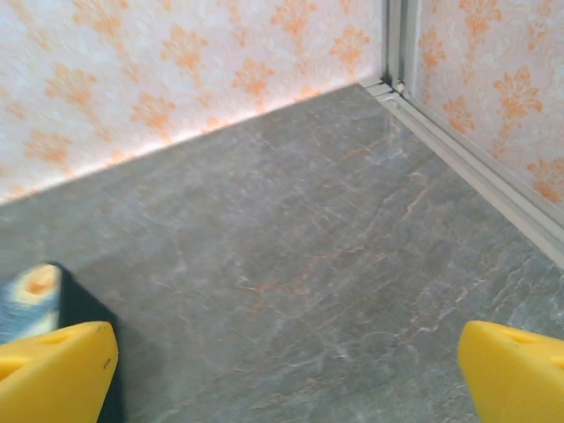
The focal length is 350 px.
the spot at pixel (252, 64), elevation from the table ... 5.4 centimeters.
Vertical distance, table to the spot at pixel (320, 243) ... 0.0 centimeters.
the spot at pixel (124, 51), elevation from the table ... 11.6 centimeters.
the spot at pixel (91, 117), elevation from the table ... 5.5 centimeters.
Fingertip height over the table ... 14.8 centimeters.
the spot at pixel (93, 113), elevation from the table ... 6.0 centimeters.
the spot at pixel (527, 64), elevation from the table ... 6.5 centimeters.
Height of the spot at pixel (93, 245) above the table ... 0.0 centimeters.
